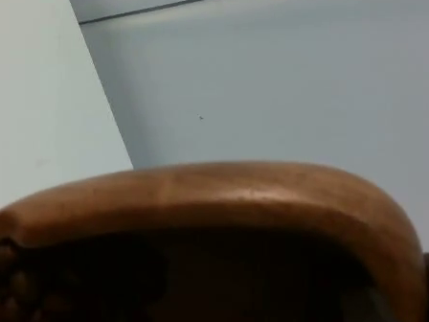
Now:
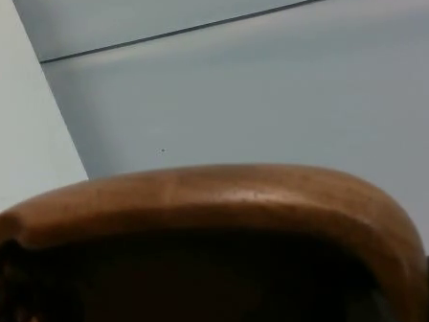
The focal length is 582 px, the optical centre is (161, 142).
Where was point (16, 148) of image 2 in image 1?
[54, 108]
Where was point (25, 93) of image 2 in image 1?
[64, 54]
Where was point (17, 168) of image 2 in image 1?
[55, 129]
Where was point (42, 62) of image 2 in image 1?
[81, 23]
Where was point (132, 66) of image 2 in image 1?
[173, 30]
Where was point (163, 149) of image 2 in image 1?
[200, 116]
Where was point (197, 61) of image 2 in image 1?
[241, 26]
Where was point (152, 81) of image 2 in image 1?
[193, 46]
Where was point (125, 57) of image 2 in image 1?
[166, 19]
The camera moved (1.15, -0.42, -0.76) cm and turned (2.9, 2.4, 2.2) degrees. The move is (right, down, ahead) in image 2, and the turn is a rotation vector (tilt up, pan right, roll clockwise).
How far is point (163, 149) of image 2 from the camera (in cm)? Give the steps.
In image 1: (200, 116)
Lens distortion: small
Without the rotation = (200, 116) rotated by (-2.9, -2.4, -2.2) degrees = (175, 144)
Shift in x = 175 - 163 = 12 px
Pixels from centre = 175 - 161 = 14 px
Depth = (focal length * move right - pixels from centre * move ahead) / shift = (582 * 1.15 - 14 * (-0.76)) / 12 = (669.3 - (-10.64)) / 12 = 679.94 / 12 = 56.7 cm
